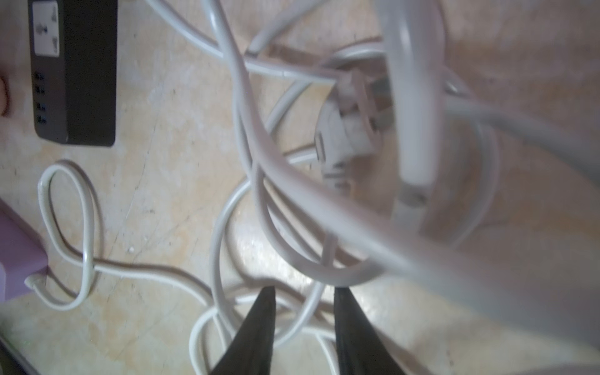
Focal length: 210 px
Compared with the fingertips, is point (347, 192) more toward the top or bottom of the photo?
top

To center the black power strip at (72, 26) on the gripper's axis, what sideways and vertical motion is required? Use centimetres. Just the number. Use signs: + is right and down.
[-16.7, -11.5]

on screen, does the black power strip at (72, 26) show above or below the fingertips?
above

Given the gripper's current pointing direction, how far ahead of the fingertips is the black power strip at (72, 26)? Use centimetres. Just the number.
11.8

